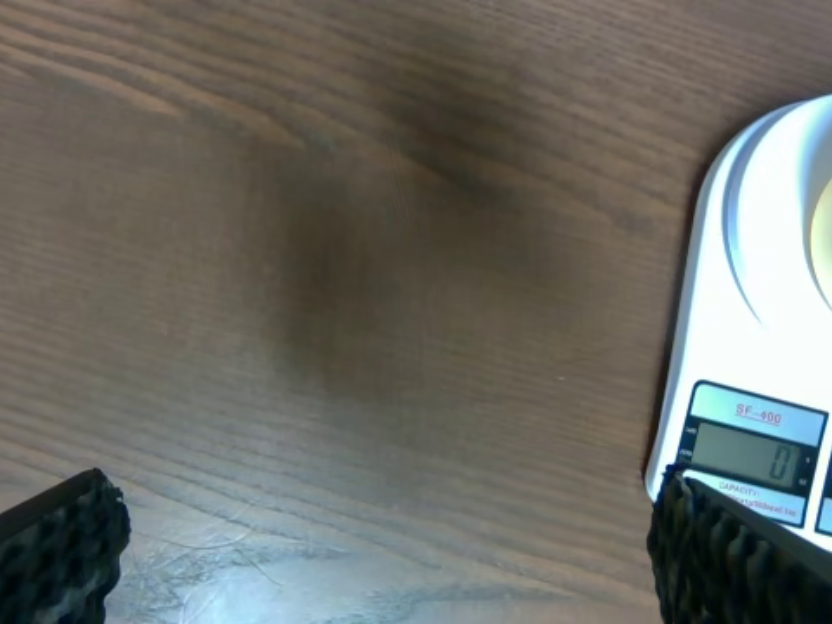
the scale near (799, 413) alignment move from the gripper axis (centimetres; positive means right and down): 19, 8
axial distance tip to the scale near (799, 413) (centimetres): 14
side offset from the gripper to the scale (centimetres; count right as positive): 19
